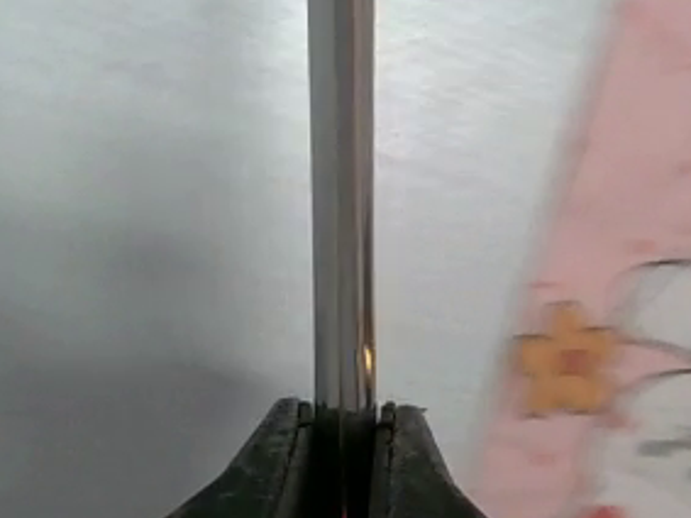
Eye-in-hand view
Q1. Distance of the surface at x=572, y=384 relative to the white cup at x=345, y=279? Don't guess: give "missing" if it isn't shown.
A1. missing

Q2. What's the range from the camera to the thin metal strip at x=335, y=91? Don't guess: give "missing" if it isn't shown.
A2. It's about 186 millimetres away.

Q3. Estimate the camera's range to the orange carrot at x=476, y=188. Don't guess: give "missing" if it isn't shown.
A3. missing

